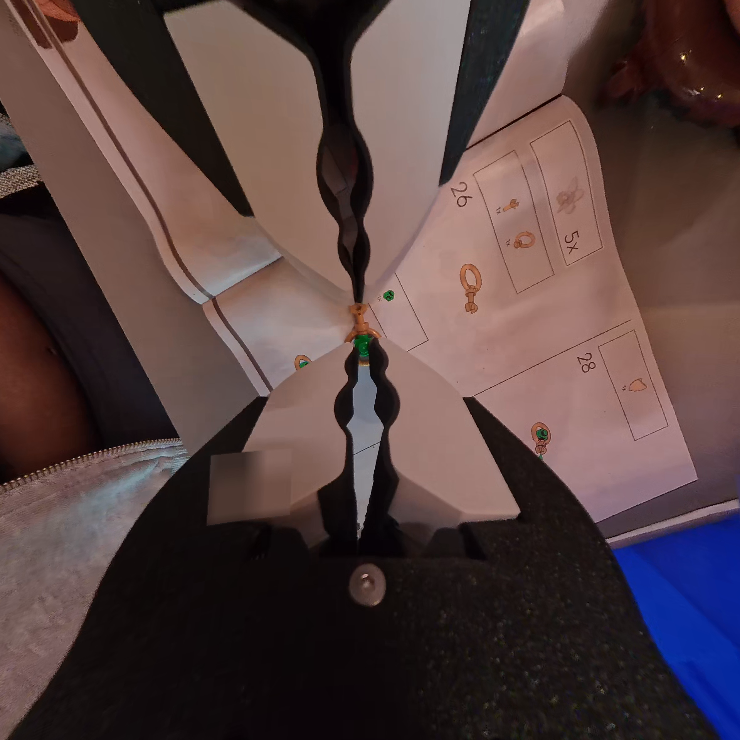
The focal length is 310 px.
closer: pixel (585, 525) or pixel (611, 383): Pixel (585, 525).
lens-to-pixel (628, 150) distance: 129 millimetres.
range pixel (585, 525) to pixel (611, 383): 120 millimetres.
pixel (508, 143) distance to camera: 130 millimetres.
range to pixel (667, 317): 144 millimetres.
